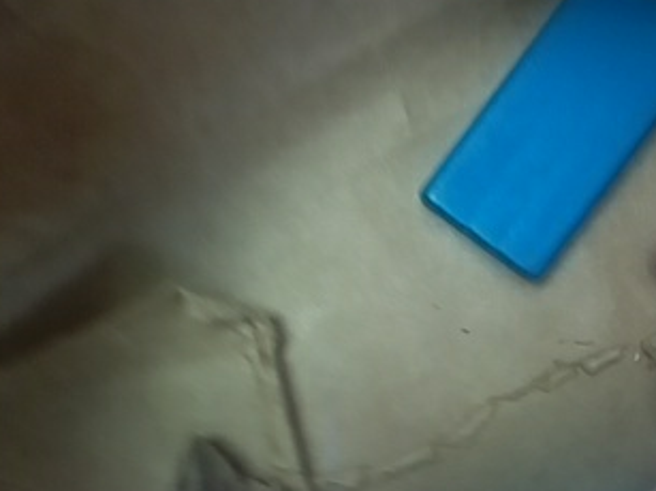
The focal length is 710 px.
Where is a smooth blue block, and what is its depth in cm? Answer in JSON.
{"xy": [607, 62], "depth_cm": 13.5}
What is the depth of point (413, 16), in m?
0.144
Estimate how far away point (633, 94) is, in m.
0.134
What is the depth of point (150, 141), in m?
0.143
